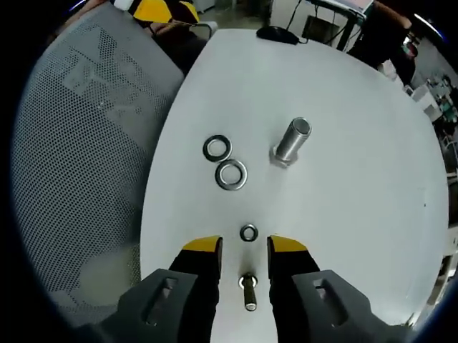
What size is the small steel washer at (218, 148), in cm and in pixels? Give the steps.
Real span ~ 3.5 cm
Edges: (203, 148), (232, 148)
Apparent span = 232 - 203 = 29 px
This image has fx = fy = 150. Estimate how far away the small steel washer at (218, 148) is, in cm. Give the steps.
Distance = focal length * real span / apparent span = 150 * 3.5 / 29 = 18.1 cm
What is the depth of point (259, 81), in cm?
22.1
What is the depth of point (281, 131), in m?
0.191
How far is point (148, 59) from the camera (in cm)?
15.6
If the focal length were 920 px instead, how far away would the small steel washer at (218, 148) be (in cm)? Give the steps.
Distance = focal length * real span / apparent span = 920 * 3.5 / 29 = 111.0 cm
